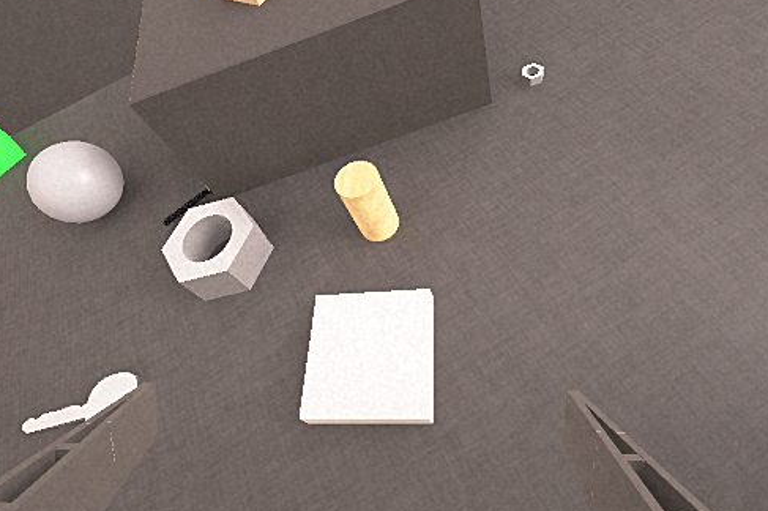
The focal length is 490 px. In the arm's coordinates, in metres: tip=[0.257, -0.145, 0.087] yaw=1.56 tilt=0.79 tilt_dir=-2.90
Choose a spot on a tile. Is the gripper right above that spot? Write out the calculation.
Tile: pixel (371, 358)
Spot straight below the gripper: (402, 441)
Error right in the image ≈ -0.010 m
Error up in the image ≈ 0.027 m
Image right, in the arm's axes = (cos(yaw), sin(yaw)) = (cos(1.56), sin(1.56)) = (0.011, 1.000)
Image up, in the arm's axes = (-sin(yaw), cos(yaw)) = (-1.000, 0.011)
Move = error right × image right + error up × image up = -0.010 × (0.011, 1.000) + 0.027 × (-1.000, 0.011) = (-0.027, -0.010) m
Goal = tip + move = (0.257, -0.145) + (-0.027, -0.010) = (0.230, -0.155) m
Length of the move = √((-0.027)² + (-0.010)²) = 0.029 m
Lined up (within 0.02 m)? 0.029 ≥ 0.02, so no
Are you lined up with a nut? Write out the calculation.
Nut: pixel (204, 240)
Spot straight below the gripper: (402, 441)
Error right in the image ≈ -0.095 m
Error up in the image ≈ 0.087 m
Image right, in the arm's axes = (cos(yaw), sin(yaw)) = (cos(1.56), sin(1.56)) = (0.011, 1.000)
Image up, in the arm's axes = (-sin(yaw), cos(yaw)) = (-1.000, 0.011)
Move = error right × image right + error up × image up = -0.095 × (0.011, 1.000) + 0.087 × (-1.000, 0.011) = (-0.088, -0.094) m
Goal = tip + move = (0.257, -0.145) + (-0.088, -0.094) = (0.169, -0.239) m
Length of the move = √((-0.088)² + (-0.094)²) = 0.129 m
Lined up (within 0.02 m)? 0.129 ≥ 0.02, so no
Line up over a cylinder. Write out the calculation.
Cylinder: pixel (366, 201)
Spot straight below the gripper: (402, 441)
Error right in the image ≈ -0.008 m
Error up in the image ≈ 0.082 m
Image right, in the arm's axes = (cos(yaw), sin(yaw)) = (cos(1.56), sin(1.56)) = (0.011, 1.000)
Image up, in the arm's axes = (-sin(yaw), cos(yaw)) = (-1.000, 0.011)
Move = error right × image right + error up × image up = -0.008 × (0.011, 1.000) + 0.082 × (-1.000, 0.011) = (-0.082, -0.007) m
Goal = tip + move = (0.257, -0.145) + (-0.082, -0.007) = (0.175, -0.152) m
Length of the move = √((-0.082)² + (-0.007)²) = 0.082 m
Lined up to begin with (within 0.02 m)? 0.082 ≥ 0.02, so no
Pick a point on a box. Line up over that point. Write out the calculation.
Box: pixel (313, 41)
Spot straight below the gripper: (402, 441)
Error right in the image ≈ -0.022 m
Error up in the image ≈ 0.136 m
Image right, in the arm's axes = (cos(yaw), sin(yaw)) = (cos(1.56), sin(1.56)) = (0.011, 1.000)
Image up, in the arm's axes = (-sin(yaw), cos(yaw)) = (-1.000, 0.011)
Move = error right × image right + error up × image up = -0.022 × (0.011, 1.000) + 0.136 × (-1.000, 0.011) = (-0.136, -0.021) m
Goal = tip + move = (0.257, -0.145) + (-0.136, -0.021) = (0.121, -0.166) m
Length of the move = √((-0.136)² + (-0.021)²) = 0.138 m
Lined up to begin with (within 0.02 m)? 0.138 ≥ 0.02, so no
